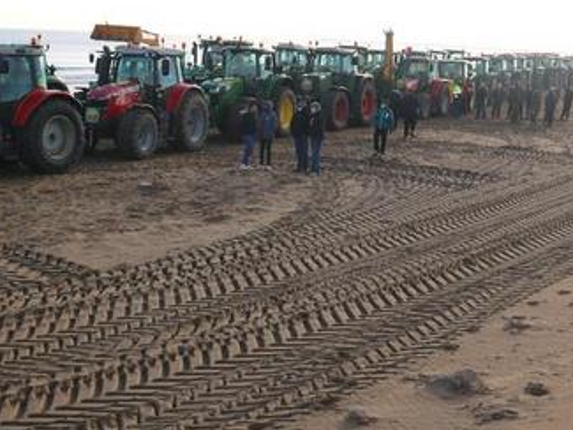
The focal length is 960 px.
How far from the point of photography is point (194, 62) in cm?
2062

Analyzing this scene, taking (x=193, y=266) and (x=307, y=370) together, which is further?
(x=193, y=266)

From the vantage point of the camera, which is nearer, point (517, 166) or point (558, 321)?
point (558, 321)

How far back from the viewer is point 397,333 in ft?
23.7

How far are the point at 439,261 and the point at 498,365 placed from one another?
3090mm

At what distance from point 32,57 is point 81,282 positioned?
6.20 meters

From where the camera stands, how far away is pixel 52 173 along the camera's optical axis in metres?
13.8

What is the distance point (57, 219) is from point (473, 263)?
4.60 meters

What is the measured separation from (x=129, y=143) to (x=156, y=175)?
1332 mm

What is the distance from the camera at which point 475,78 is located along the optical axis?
98.3 ft

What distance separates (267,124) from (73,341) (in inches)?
354

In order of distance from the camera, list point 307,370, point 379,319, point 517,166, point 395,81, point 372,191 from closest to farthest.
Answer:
point 307,370 → point 379,319 → point 372,191 → point 517,166 → point 395,81

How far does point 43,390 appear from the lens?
18.7 ft

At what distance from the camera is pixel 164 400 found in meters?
5.66

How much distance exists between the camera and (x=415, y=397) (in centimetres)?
597

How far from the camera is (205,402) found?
18.6 feet

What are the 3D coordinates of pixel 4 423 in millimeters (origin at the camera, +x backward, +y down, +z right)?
(-5185, 1155, -1552)

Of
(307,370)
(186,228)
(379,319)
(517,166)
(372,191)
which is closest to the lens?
(307,370)

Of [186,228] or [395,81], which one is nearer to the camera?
[186,228]

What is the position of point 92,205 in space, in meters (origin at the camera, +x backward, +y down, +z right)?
(-11.79, -0.12, -2.41)

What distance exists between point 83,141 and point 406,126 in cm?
843

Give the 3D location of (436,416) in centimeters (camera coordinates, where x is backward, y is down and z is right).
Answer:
(-567, 116, 85)

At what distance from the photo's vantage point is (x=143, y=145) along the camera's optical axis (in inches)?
617
